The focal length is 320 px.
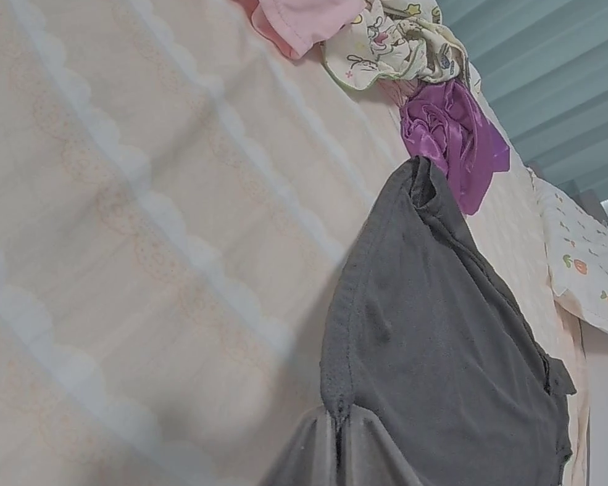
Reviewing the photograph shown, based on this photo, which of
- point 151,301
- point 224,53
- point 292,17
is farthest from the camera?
point 292,17

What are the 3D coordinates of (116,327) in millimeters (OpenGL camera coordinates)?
(-77, -34, -120)

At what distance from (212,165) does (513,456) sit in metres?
0.414

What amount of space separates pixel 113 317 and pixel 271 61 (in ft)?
0.729

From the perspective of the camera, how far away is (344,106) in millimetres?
294

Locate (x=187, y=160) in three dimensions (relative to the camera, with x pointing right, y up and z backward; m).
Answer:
(-0.064, 0.045, -0.168)

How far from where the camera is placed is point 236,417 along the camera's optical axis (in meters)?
0.136

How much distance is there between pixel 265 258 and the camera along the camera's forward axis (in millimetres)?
180

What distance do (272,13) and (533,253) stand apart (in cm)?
73.0

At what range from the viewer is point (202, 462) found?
0.118 meters

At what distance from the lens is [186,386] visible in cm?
12.8

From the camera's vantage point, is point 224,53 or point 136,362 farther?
point 224,53

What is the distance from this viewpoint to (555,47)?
3.309 feet

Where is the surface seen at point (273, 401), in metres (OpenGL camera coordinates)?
(-0.017, -0.079, -0.150)

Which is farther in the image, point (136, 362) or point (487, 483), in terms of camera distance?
point (487, 483)

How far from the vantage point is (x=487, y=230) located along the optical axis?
1.496 ft

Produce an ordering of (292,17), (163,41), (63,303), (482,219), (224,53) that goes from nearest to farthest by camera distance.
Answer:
1. (63,303)
2. (163,41)
3. (224,53)
4. (292,17)
5. (482,219)

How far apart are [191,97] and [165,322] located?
132mm

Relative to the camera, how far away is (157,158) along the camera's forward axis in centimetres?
15.6

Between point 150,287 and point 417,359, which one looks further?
point 417,359

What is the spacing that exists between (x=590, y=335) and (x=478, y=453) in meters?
0.887

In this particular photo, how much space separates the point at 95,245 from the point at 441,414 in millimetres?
253

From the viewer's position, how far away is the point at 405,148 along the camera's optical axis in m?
0.351
